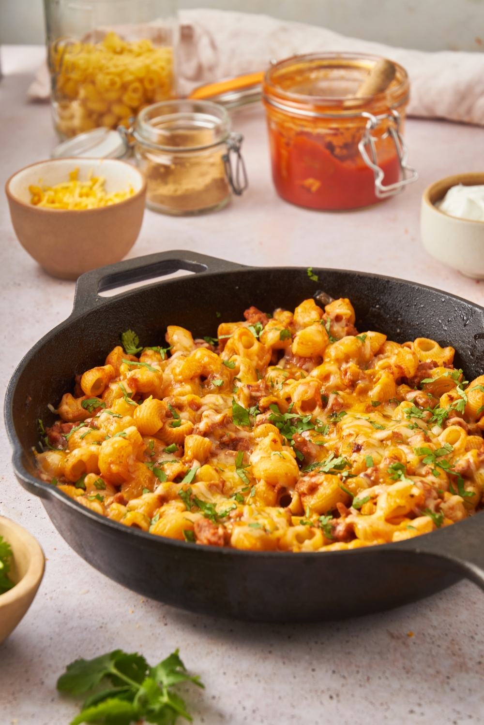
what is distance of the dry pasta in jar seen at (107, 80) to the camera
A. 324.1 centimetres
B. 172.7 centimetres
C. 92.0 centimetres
C. 92.0 centimetres
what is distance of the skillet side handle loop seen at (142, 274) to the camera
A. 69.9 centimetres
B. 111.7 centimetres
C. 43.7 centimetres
A. 69.9 centimetres
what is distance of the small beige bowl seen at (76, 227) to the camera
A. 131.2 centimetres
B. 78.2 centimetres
B. 78.2 centimetres
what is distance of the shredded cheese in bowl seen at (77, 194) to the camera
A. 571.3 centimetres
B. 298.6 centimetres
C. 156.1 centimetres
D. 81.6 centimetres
D. 81.6 centimetres
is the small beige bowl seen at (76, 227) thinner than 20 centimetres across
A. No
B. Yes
B. Yes
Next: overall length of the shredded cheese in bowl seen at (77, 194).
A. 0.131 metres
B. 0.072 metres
B. 0.072 metres
